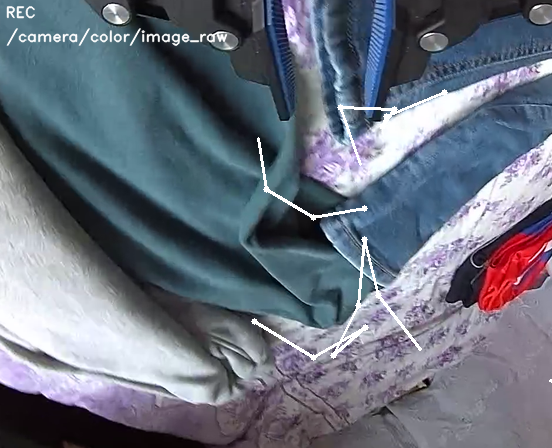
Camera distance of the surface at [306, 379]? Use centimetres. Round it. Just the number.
63

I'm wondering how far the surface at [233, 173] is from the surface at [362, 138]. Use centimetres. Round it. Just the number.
8

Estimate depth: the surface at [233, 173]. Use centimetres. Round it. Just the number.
18

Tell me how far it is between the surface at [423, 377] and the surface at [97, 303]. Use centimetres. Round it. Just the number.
72

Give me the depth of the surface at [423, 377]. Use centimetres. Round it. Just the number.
69

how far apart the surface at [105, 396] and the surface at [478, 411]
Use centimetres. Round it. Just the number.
76

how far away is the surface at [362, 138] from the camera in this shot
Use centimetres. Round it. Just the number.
21

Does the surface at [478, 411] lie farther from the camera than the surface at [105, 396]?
yes

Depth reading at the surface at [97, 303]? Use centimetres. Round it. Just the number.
18

